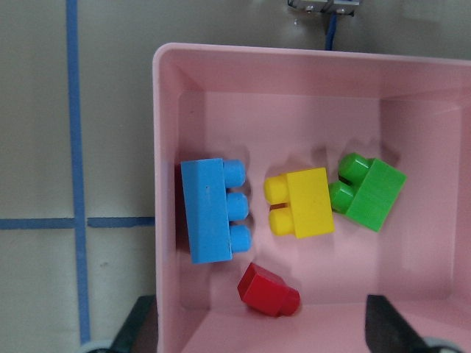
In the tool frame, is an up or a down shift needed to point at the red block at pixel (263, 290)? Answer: To aim directly at the red block at pixel (263, 290), the end effector must shift, in its own frame, down.
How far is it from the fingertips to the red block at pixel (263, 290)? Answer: The red block at pixel (263, 290) is 7 inches away.
